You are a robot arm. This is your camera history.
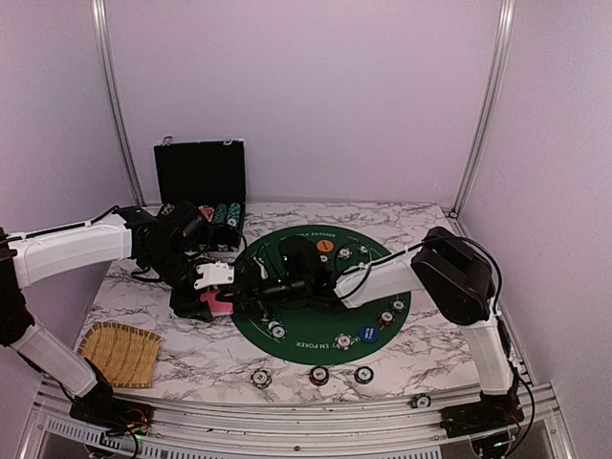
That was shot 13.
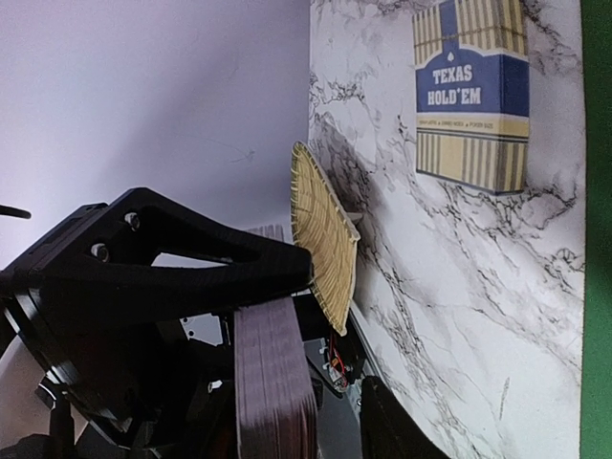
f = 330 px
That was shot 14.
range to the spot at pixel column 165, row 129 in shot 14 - 463 mm
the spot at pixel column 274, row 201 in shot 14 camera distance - 569 mm
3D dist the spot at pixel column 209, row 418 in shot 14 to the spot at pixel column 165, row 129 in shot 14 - 476 mm
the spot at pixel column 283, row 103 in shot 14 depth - 481 mm
